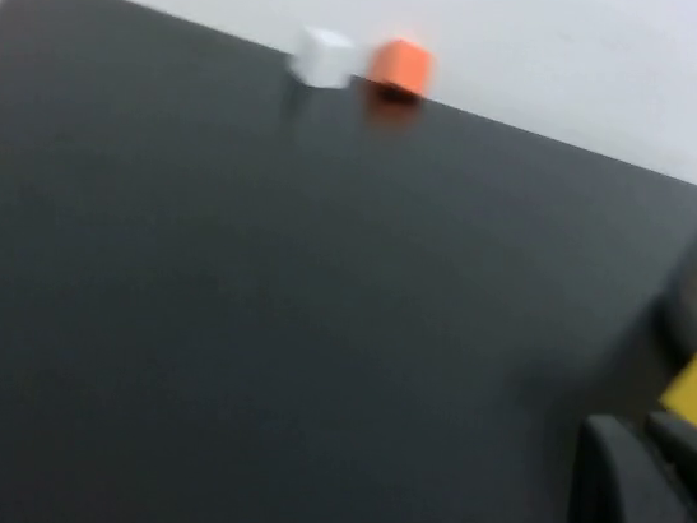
Question: the spot at column 585, row 66 further from lens than the spot at column 562, row 481
Answer: yes

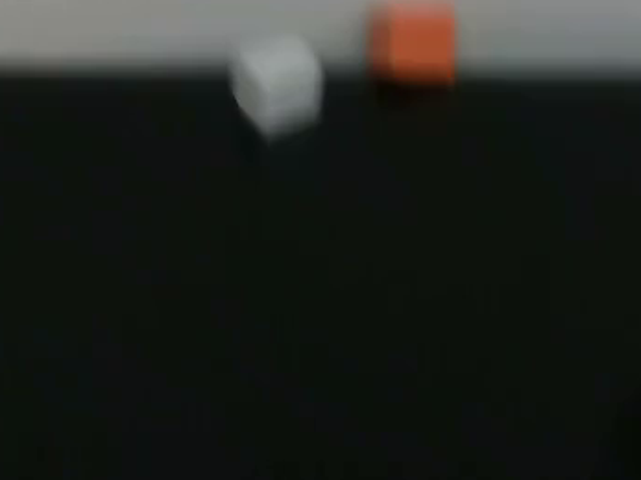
Question: the spot at column 111, row 469 further from lens than the spot at column 549, row 207
Answer: no

